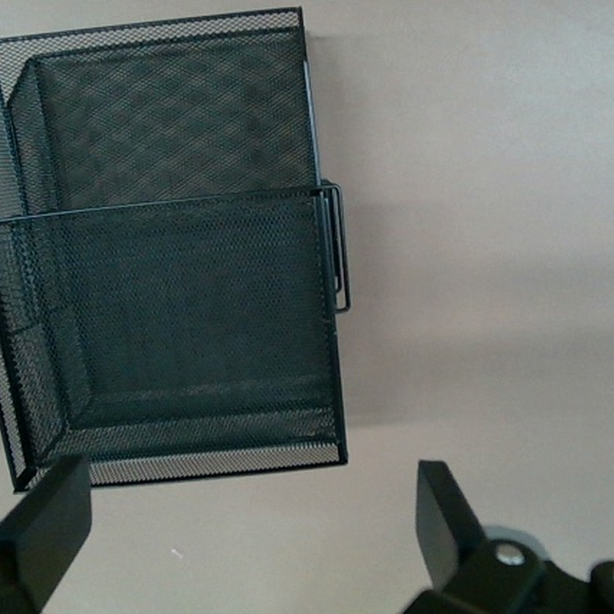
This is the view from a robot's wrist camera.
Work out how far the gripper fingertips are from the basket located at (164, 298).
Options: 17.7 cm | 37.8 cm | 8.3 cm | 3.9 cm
37.8 cm
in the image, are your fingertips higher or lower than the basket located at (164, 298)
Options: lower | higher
lower
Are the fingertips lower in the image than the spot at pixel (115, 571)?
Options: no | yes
no
